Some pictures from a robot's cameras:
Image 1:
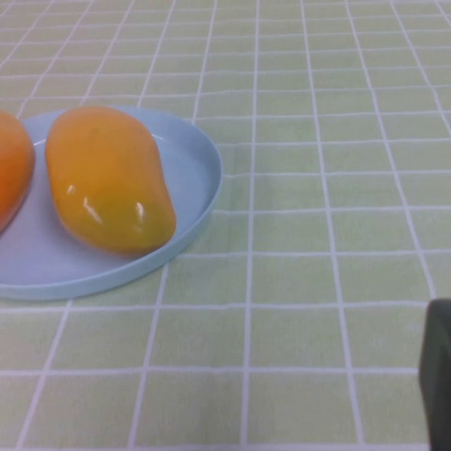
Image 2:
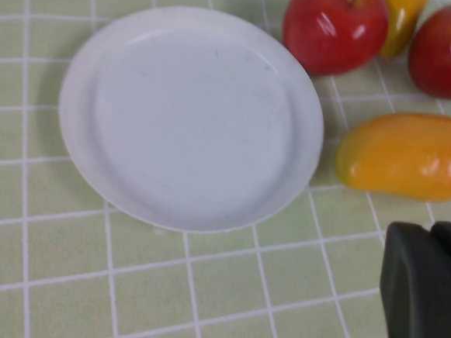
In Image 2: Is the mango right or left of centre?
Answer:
right
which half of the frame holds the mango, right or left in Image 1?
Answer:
left
